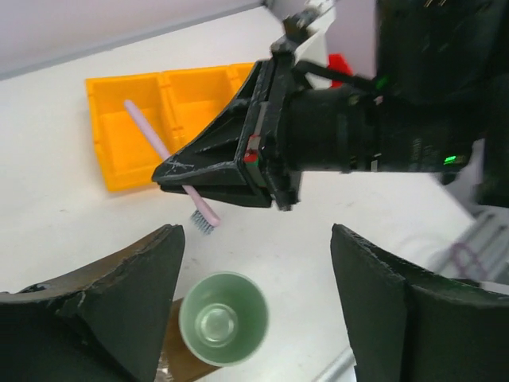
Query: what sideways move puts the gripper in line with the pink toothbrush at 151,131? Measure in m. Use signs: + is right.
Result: -0.09
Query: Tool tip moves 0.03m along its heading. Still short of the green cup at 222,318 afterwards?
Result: Yes.
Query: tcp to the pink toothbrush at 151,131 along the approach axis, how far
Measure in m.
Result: 0.13
